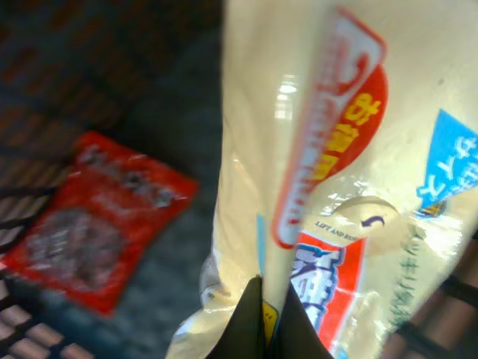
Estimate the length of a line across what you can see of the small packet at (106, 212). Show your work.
Physical span: about 15.1 cm
Opposite edges: (57, 289), (144, 155)
Span in the image = sqrt((144 - 57)^2 + (289 - 155)^2) = 160 px
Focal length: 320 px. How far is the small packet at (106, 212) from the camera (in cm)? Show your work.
Distance from the camera = focal length * physical span / span in the image = 320 * 15.1 / 160 = 30.2 cm
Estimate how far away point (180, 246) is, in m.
0.341
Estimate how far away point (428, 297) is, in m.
0.188
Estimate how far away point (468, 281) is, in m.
0.176
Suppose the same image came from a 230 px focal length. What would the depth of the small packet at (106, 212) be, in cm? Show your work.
Distance from the camera = focal length * physical span / span in the image = 230 * 15.1 / 160 = 21.7 cm
